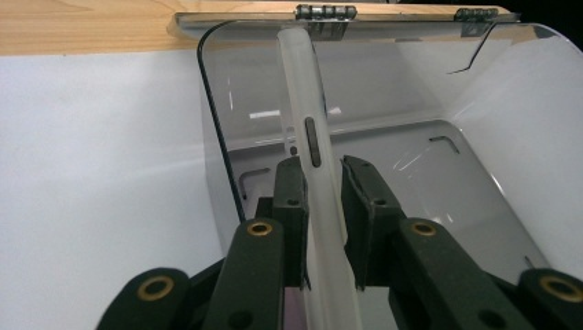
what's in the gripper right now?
A phone in a frosted, whitish case

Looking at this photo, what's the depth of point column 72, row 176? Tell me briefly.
Maybe 17.1 cm.

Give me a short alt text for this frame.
Dark gripper holding a phone in a frosted case over a clear plastic container.

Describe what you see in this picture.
A dark two-jaw gripper holds a slim phone in a frosted case edge-on above a clear plastic container, with a white surface and a strip of light wood around it.

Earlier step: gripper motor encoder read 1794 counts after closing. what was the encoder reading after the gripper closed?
1794 counts

